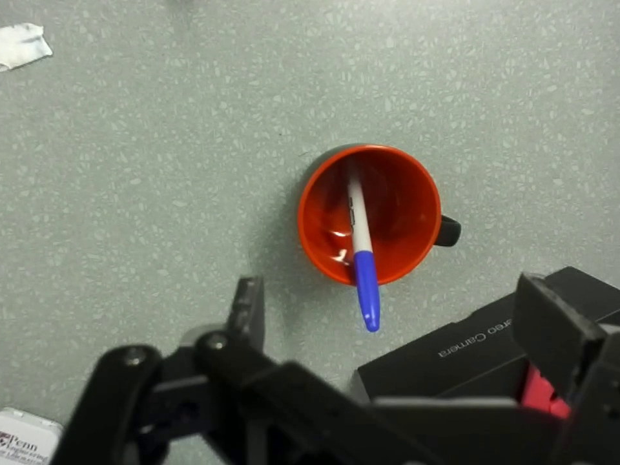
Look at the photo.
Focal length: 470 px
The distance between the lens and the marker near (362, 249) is 30 cm.
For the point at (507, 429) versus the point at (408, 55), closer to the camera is the point at (507, 429).
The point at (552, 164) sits 39 cm from the camera.
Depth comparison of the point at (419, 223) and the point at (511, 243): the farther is the point at (511, 243).
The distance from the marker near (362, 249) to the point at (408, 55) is 16 cm.
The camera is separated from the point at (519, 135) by 38 cm.
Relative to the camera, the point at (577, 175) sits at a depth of 40 cm.
